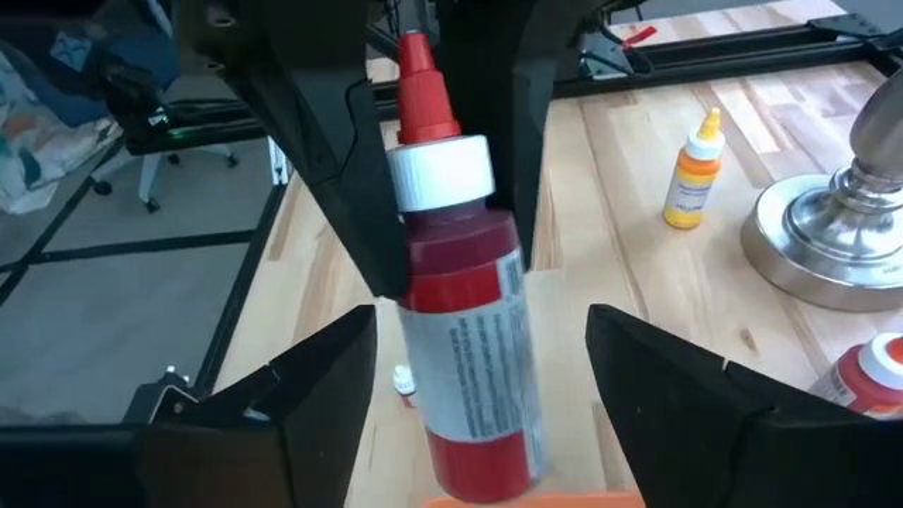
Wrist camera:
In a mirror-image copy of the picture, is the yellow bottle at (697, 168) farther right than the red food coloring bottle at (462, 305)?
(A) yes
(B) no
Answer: (B) no
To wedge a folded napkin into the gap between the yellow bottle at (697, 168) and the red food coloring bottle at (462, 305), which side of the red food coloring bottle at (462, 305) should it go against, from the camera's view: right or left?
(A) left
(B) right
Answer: (B) right
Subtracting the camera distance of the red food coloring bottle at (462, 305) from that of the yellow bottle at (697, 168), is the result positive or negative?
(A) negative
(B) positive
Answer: (B) positive
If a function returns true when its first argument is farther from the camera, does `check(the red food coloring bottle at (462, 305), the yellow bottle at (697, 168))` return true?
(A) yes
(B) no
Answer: (B) no
